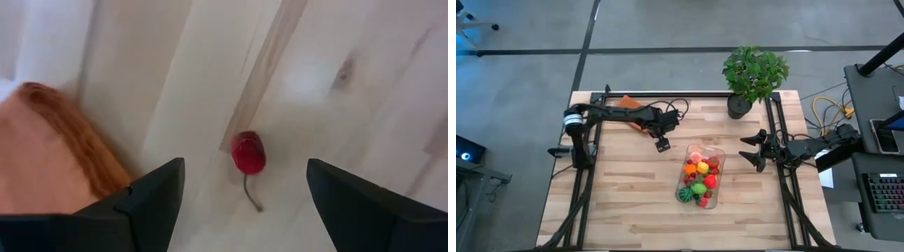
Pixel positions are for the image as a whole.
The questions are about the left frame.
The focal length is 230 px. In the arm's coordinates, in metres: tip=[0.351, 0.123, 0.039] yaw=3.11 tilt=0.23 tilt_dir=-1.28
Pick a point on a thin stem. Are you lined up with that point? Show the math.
Thin stem: at (246, 188)
Where the gripper would land: (246, 161)
Gap right in the image ≈ 0.000 m
Gap up in the image ≈ -0.024 m
Image right, in the arm's axes = (cos(yaw), sin(yaw)) = (cos(3.11), sin(3.11)) = (-1.000, 0.032)
Image up, in the arm's axes = (-sin(yaw), cos(yaw)) = (-0.032, -1.000)
Move = gap right * image right + gap up * image up = 0.000 * (-1.000, 0.032) + (-0.024) * (-0.032, -1.000) = (0.001, 0.024) m
Goal = tip + move = (0.351, 0.123) + (0.001, 0.024) = (0.352, 0.147) m
Distance to move = sqrt(0.001^2 + 0.024^2) = 0.024 m
Lined up (within 0.02 m)? 0.024 >= 0.02, so no
